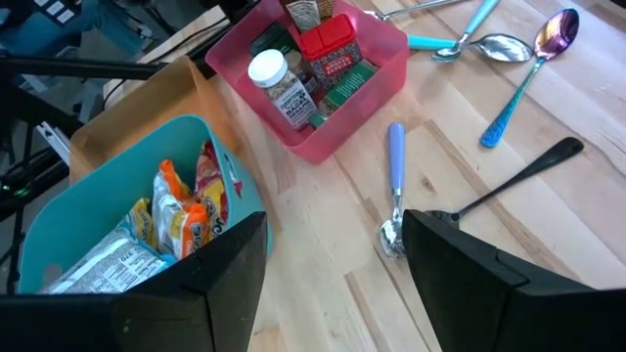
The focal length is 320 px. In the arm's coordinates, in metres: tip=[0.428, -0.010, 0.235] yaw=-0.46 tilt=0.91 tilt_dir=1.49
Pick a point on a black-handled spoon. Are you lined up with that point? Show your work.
Black-handled spoon: pixel (568, 147)
Where the gripper would land, going straight down: (428, 294)
Offset right in the image ≈ 0.151 m
Offset up in the image ≈ 0.128 m
Image right, in the arm's axes = (cos(yaw), sin(yaw)) = (cos(-0.46), sin(-0.46)) = (0.896, -0.444)
Image up, in the arm's axes = (-sin(yaw), cos(yaw)) = (0.444, 0.896)
Move = offset right * image right + offset up * image up = 0.151 * (0.896, -0.444) + 0.128 * (0.444, 0.896) = (0.192, 0.048) m
Goal = tip + move = (0.428, -0.010) + (0.192, 0.048) = (0.620, 0.038) m
Length of the move = sqrt(0.192^2 + 0.048^2) = 0.198 m
Lined up (within 0.02 m)? 0.198 >= 0.02, so no
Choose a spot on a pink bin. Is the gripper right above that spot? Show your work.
Pink bin: pixel (311, 143)
Where the gripper would land, going straight down: (428, 294)
Offset right in the image ≈ -0.092 m
Offset up in the image ≈ 0.157 m
Image right, in the arm's axes = (cos(yaw), sin(yaw)) = (cos(-0.46), sin(-0.46)) = (0.896, -0.444)
Image up, in the arm's axes = (-sin(yaw), cos(yaw)) = (0.444, 0.896)
Move = offset right * image right + offset up * image up = -0.092 * (0.896, -0.444) + 0.157 * (0.444, 0.896) = (-0.013, 0.182) m
Goal = tip + move = (0.428, -0.010) + (-0.013, 0.182) = (0.415, 0.172) m
Length of the move = sqrt((-0.013)^2 + 0.182^2) = 0.182 m
Lined up (within 0.02 m)? 0.182 >= 0.02, so no
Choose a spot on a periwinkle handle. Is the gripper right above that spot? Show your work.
Periwinkle handle: pixel (396, 128)
Where the gripper would land, going straight down: (428, 294)
Offset right in the image ≈ -0.006 m
Offset up in the image ≈ 0.183 m
Image right, in the arm's axes = (cos(yaw), sin(yaw)) = (cos(-0.46), sin(-0.46)) = (0.896, -0.444)
Image up, in the arm's axes = (-sin(yaw), cos(yaw)) = (0.444, 0.896)
Move = offset right * image right + offset up * image up = -0.006 * (0.896, -0.444) + 0.183 * (0.444, 0.896) = (0.076, 0.167) m
Goal = tip + move = (0.428, -0.010) + (0.076, 0.167) = (0.504, 0.157) m
Length of the move = sqrt(0.076^2 + 0.167^2) = 0.183 m
Lined up (within 0.02 m)? 0.183 >= 0.02, so no
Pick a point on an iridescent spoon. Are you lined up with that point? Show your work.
Iridescent spoon: pixel (555, 38)
Where the gripper would land, going straight down: (428, 294)
Offset right in the image ≈ 0.172 m
Offset up in the image ≈ 0.252 m
Image right, in the arm's axes = (cos(yaw), sin(yaw)) = (cos(-0.46), sin(-0.46)) = (0.896, -0.444)
Image up, in the arm's axes = (-sin(yaw), cos(yaw)) = (0.444, 0.896)
Move = offset right * image right + offset up * image up = 0.172 * (0.896, -0.444) + 0.252 * (0.444, 0.896) = (0.266, 0.149) m
Goal = tip + move = (0.428, -0.010) + (0.266, 0.149) = (0.694, 0.139) m
Length of the move = sqrt(0.266^2 + 0.149^2) = 0.305 m
Lined up (within 0.02 m)? 0.305 >= 0.02, so no
